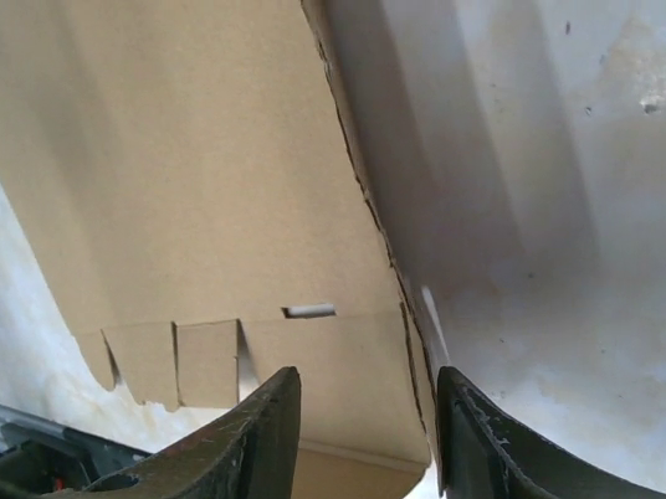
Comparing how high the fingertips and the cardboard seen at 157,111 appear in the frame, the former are lower.
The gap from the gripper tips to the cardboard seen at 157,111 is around 14.2 centimetres.
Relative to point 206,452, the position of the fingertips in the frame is higher.
